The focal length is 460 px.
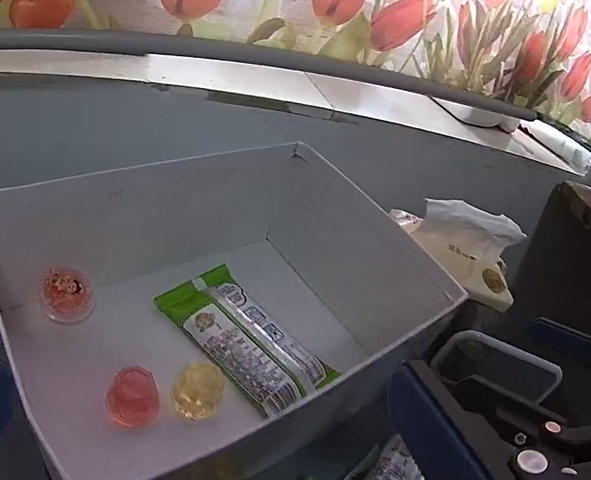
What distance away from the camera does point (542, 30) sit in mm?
512

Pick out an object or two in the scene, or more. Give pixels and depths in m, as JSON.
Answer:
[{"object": "white box", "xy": [139, 217], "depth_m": 0.339}]

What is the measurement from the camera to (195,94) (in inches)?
16.83

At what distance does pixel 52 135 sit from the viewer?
402 mm

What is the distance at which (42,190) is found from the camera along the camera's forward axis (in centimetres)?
26.4

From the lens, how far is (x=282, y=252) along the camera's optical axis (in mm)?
469

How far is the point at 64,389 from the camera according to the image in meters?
0.280

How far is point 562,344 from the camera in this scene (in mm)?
238

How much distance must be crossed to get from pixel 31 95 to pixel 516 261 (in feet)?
2.701

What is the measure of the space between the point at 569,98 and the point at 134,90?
2.158ft

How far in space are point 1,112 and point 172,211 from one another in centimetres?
21.2

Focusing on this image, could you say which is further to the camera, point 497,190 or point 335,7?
point 497,190

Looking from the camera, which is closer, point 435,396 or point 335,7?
point 435,396

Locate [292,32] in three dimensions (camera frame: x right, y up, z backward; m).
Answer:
(0.004, 0.196, -0.405)

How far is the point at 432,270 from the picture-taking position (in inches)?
13.39

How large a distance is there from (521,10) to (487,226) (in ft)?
1.004

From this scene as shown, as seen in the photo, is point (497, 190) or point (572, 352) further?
point (497, 190)

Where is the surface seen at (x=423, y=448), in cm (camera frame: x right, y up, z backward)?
(3.2, -4.8, -9.6)
